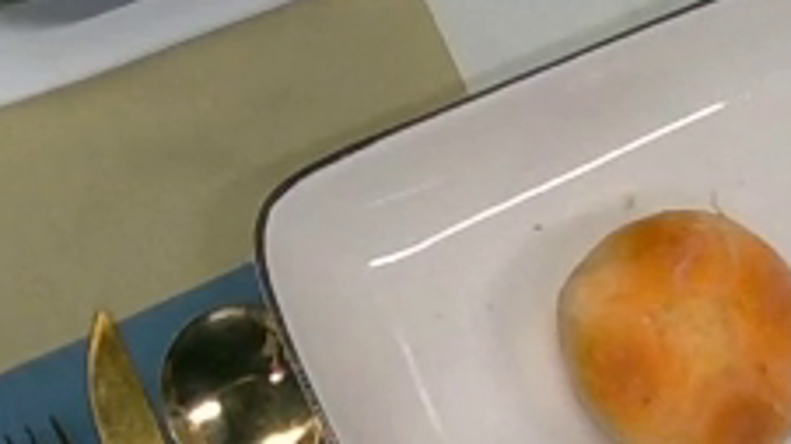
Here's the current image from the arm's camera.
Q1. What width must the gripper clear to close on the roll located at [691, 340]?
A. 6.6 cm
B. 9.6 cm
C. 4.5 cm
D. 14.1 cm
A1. A

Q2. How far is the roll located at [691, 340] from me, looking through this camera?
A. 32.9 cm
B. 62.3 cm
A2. A

